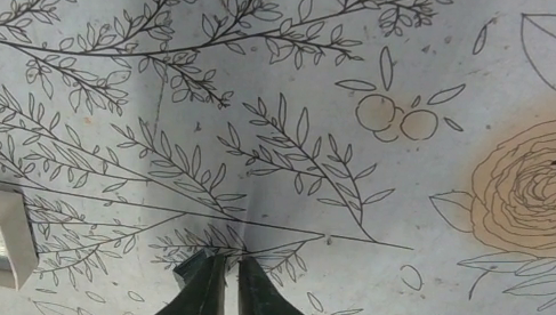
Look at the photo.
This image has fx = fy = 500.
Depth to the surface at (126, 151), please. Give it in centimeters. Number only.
13.1
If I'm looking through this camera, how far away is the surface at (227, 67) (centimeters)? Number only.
11.6
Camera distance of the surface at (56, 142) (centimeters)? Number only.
13.1
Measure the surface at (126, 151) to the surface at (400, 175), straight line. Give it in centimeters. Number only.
7.2
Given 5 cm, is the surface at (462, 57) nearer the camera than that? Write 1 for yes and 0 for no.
0
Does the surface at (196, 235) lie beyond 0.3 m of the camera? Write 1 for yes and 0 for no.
0
